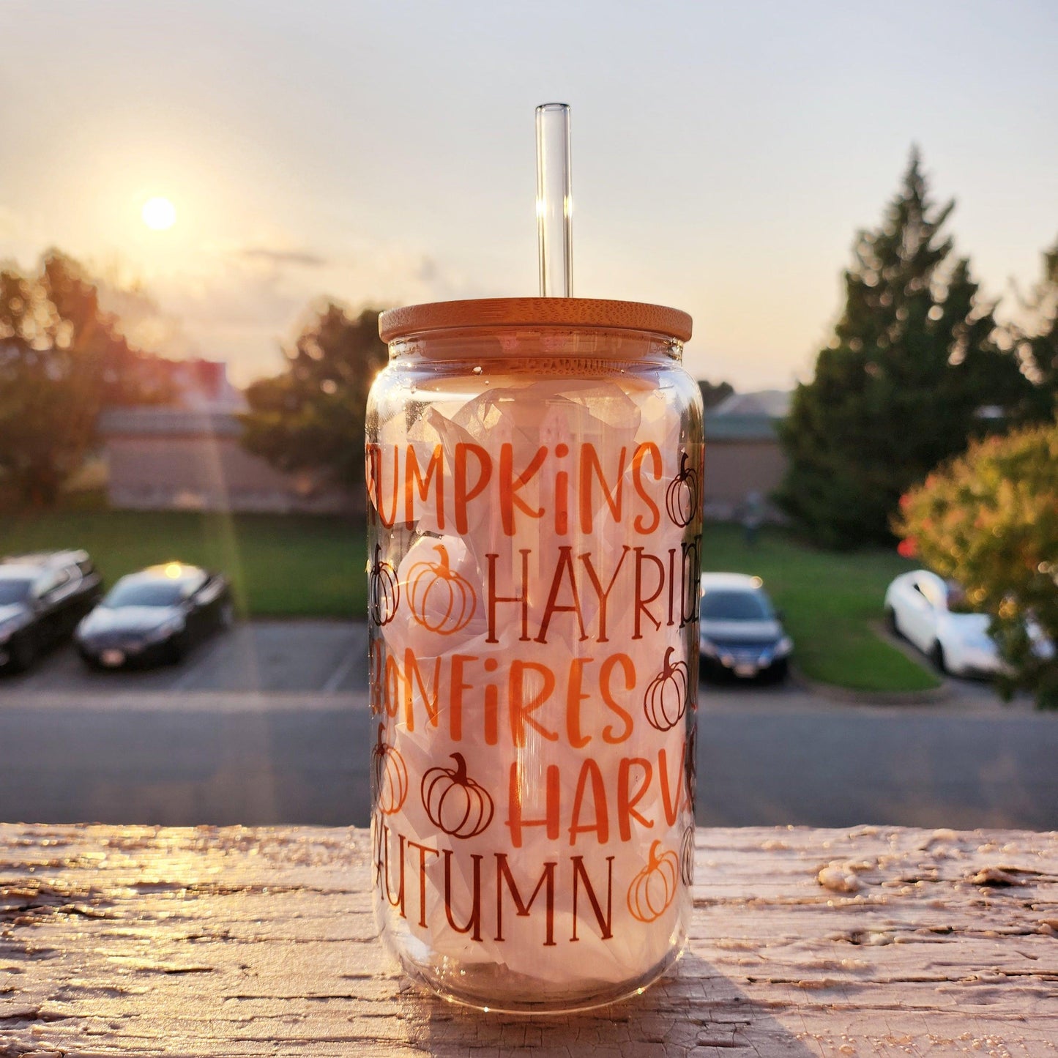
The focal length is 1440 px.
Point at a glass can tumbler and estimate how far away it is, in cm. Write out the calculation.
Position in the image: (535, 648)
Opposite edges: (530, 1007), (535, 299)
Apparent size = sqrt((535 - 530)^2 + (1007 - 299)^2) = 708 px
True size: about 15.6 cm
Distance from the camera = focal length * true size / apparent size = 1440 * 15.6 / 708 = 31.7 cm
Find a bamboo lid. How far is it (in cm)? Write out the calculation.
Position in the image: (534, 316)
Opposite edges: (379, 316), (687, 316)
Apparent size = 687 - 379 = 308 px
True size: about 6.8 cm
Distance from the camera = focal length * true size / apparent size = 1440 * 6.8 / 308 = 31.8 cm
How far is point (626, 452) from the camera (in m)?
0.316
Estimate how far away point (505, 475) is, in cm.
31.5
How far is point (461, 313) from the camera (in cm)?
31.5
